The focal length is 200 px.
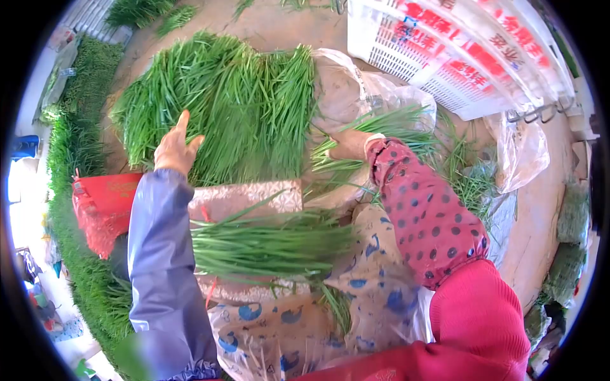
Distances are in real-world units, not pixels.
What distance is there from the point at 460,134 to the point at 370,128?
0.42 metres

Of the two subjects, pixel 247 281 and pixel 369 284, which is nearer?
pixel 369 284

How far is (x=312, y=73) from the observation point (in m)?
0.63

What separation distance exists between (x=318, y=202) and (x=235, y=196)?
0.27 m

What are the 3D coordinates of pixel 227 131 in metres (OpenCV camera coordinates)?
(-0.258, -0.175, 0.576)

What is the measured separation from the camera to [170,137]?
0.904ft

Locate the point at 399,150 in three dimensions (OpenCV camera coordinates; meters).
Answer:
(0.155, -0.059, 0.297)

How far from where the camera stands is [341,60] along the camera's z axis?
593 mm

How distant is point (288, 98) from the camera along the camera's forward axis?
591 millimetres

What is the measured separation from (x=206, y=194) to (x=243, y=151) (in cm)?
21.2

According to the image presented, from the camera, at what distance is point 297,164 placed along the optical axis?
25.22 inches

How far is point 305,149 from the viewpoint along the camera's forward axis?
680 millimetres

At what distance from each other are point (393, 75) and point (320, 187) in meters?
0.52

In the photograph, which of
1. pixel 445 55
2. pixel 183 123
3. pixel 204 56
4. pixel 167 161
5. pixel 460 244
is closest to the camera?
pixel 460 244

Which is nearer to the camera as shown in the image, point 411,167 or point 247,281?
point 411,167

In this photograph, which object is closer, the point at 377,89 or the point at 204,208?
the point at 204,208

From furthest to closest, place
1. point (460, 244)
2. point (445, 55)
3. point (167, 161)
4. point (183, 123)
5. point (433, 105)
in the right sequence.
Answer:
1. point (433, 105)
2. point (445, 55)
3. point (183, 123)
4. point (167, 161)
5. point (460, 244)

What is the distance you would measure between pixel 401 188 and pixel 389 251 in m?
0.14

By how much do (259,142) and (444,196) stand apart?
54.6cm

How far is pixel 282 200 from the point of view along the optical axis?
42.4 centimetres

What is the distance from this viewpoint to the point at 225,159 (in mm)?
577

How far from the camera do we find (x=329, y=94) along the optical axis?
0.68m

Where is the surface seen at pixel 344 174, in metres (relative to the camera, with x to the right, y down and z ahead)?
(0.128, -0.041, 0.651)
